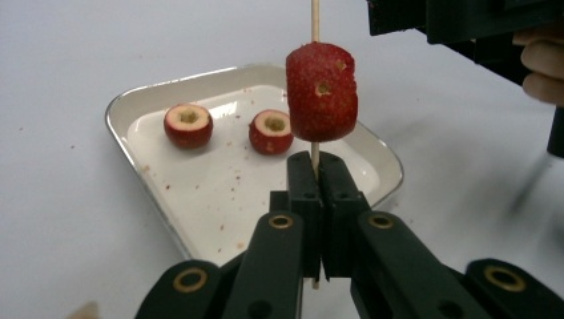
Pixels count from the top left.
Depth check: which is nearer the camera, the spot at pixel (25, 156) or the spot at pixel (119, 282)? spot at pixel (119, 282)
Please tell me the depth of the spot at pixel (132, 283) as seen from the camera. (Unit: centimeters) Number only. 12.6
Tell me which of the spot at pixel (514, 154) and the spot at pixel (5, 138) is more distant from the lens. spot at pixel (514, 154)
